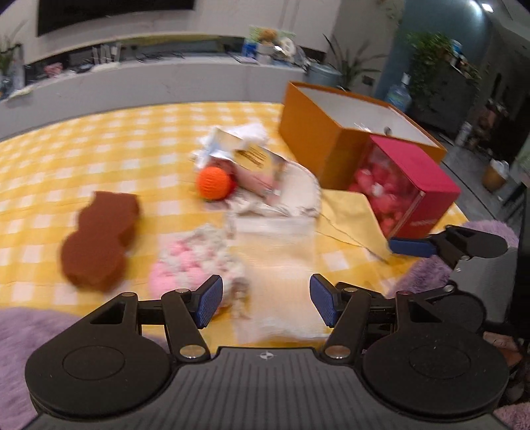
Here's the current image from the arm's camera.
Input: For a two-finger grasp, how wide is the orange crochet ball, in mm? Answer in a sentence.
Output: The orange crochet ball has a width of 44 millimeters.
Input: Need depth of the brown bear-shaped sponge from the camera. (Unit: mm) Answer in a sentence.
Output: The depth at the brown bear-shaped sponge is 195 millimeters.
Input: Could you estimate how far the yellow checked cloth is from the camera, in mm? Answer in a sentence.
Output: The image puts the yellow checked cloth at a depth of 380 millimeters.
